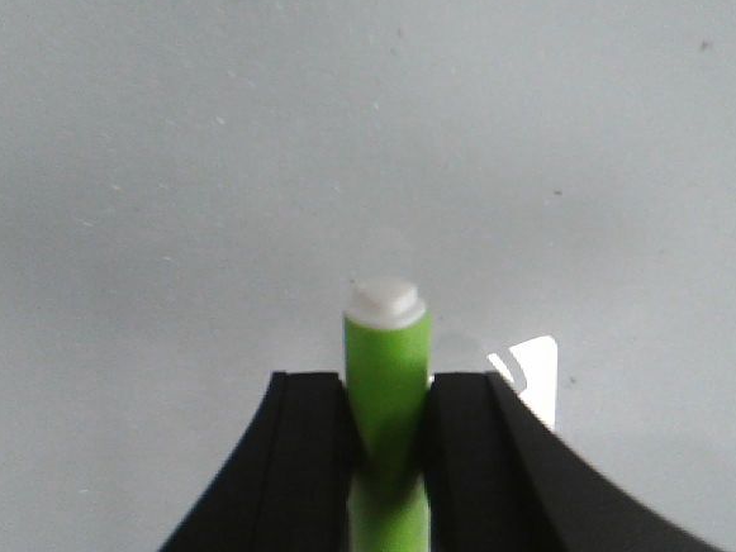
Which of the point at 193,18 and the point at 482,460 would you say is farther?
the point at 193,18

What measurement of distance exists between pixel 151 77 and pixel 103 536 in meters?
0.121

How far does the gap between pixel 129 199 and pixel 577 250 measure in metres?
0.111

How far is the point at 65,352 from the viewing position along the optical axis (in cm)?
16.2

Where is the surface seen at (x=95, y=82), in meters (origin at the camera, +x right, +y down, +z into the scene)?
(-0.064, -0.046, 0.147)

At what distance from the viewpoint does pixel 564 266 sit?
0.156 meters

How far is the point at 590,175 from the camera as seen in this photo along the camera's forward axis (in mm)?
151

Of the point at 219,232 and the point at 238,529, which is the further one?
the point at 219,232

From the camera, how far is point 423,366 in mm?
104

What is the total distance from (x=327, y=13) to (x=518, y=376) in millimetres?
101

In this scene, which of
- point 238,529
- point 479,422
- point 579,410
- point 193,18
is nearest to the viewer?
point 238,529

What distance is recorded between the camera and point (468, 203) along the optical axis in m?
0.153

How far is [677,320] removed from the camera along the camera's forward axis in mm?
159

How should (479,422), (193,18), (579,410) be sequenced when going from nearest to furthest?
(479,422) → (193,18) → (579,410)

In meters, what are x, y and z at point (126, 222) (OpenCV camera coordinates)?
(-0.059, -0.013, 0.155)

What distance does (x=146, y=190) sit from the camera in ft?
0.502

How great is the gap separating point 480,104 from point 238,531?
0.360 feet

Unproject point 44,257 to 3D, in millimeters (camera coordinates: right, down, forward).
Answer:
(-80, -5, 157)

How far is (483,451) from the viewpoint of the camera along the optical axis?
0.298 feet

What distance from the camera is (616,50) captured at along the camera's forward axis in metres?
0.145

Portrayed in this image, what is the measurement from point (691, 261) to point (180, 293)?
12.8 centimetres

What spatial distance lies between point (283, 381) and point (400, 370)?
0.021 metres
